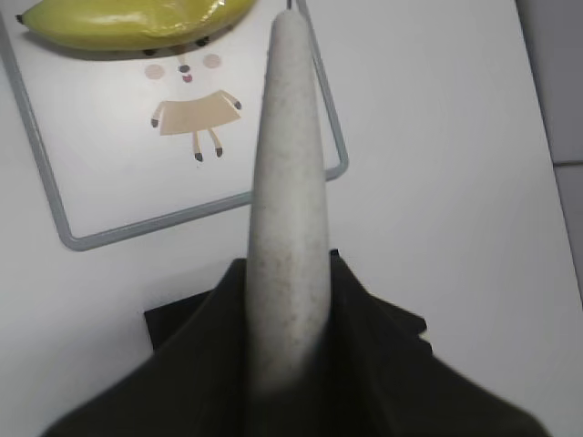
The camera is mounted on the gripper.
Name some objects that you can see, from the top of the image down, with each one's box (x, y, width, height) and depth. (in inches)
- yellow banana: [16, 0, 239, 50]; 11.2 in
- white tray: [0, 0, 348, 250]; 12.5 in

